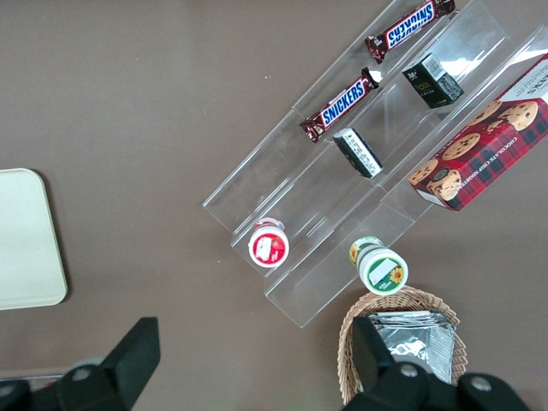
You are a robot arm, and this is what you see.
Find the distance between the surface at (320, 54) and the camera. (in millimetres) ~564 mm.
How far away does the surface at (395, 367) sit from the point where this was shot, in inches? ~4.0 in.
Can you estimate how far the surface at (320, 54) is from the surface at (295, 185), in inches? ~8.7 in.
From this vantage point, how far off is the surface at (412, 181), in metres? ~0.448 m.
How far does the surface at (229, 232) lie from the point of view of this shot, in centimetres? ~61.2 cm.
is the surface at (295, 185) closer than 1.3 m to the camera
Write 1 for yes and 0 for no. 1
